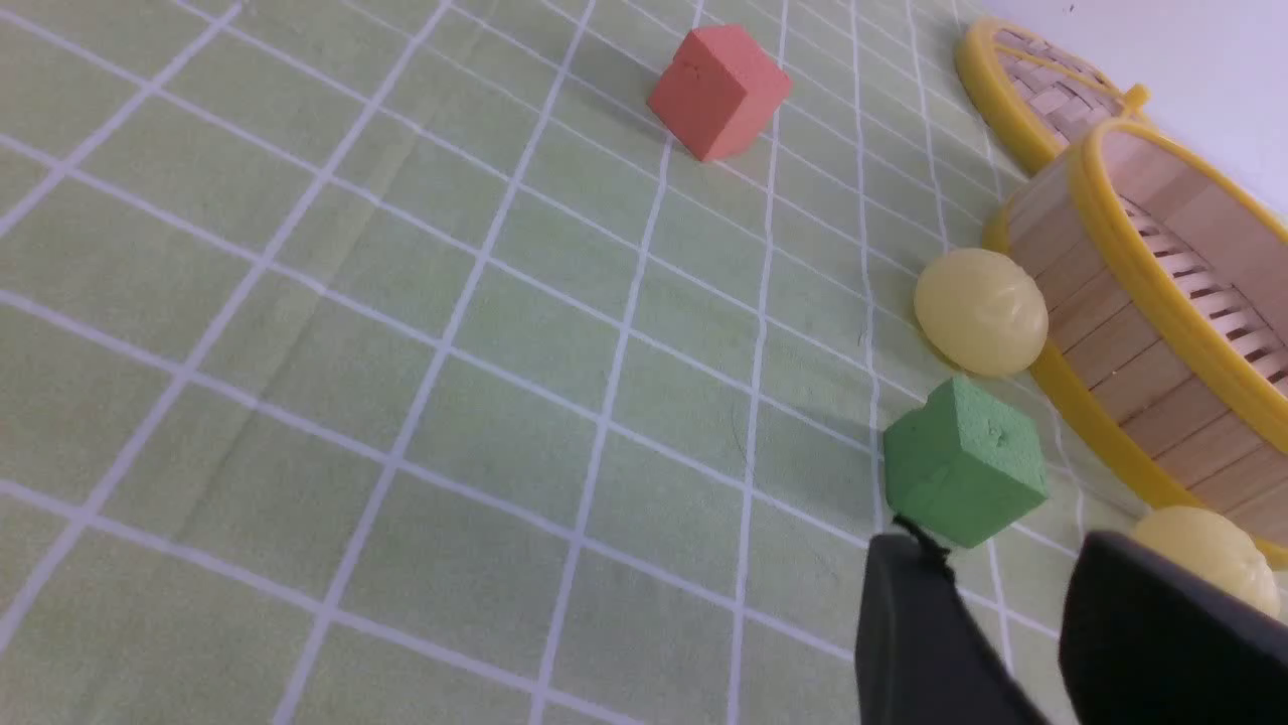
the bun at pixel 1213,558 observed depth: 31 centimetres
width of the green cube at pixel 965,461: 5 centimetres
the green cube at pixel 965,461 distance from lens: 27 centimetres
